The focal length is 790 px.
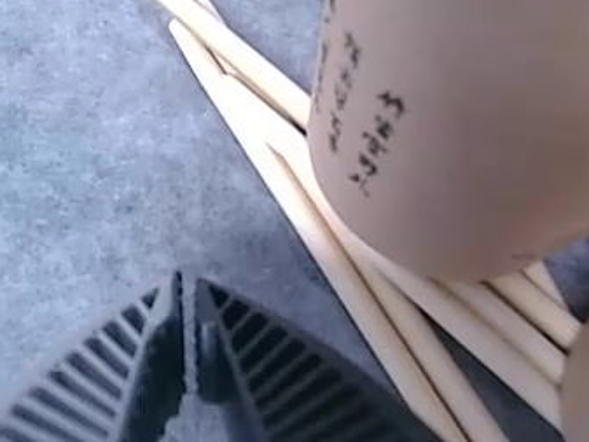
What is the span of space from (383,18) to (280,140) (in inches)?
3.06

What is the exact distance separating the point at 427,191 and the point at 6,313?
91 millimetres

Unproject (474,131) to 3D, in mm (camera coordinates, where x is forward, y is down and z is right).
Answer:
(84, -9, 19)

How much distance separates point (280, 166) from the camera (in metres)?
0.156

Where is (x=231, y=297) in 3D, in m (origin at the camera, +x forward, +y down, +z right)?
(0.121, 0.012, -0.010)

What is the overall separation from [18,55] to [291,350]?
9.6cm

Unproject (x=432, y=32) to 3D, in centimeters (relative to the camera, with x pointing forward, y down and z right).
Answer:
(7.4, -1.8, 1.3)

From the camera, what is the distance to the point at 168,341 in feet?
0.389

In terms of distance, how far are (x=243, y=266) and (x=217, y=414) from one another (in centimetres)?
2.8

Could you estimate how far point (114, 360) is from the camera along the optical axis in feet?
0.343

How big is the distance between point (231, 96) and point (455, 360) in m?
0.067

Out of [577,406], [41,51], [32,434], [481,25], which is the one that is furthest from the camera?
[41,51]

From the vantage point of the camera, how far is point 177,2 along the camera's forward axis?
0.164 meters

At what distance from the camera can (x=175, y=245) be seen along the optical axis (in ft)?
0.515

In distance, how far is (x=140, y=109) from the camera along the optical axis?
162 millimetres

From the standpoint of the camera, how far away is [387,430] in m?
0.092

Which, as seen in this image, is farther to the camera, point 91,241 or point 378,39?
point 91,241

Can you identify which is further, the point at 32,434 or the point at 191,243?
the point at 191,243

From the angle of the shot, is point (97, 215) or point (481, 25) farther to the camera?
point (97, 215)

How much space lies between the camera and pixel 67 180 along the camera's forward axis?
0.159m

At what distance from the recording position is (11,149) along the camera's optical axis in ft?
0.522

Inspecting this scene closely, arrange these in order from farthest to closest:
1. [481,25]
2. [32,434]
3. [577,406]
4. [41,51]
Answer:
[41,51], [577,406], [32,434], [481,25]

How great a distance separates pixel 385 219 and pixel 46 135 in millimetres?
77
